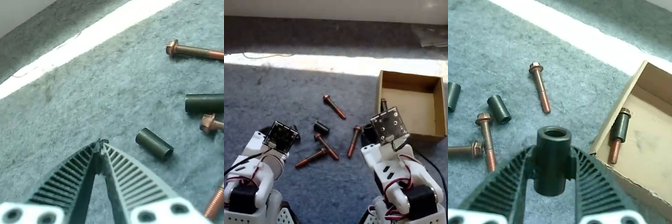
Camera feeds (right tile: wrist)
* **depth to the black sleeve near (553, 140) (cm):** 11
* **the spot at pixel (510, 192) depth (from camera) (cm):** 9
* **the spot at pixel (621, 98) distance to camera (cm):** 26
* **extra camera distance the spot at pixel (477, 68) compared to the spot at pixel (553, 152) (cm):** 18
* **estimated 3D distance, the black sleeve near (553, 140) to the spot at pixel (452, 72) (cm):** 24
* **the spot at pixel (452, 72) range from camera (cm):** 28
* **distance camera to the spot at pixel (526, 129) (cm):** 26
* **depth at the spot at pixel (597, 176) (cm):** 10
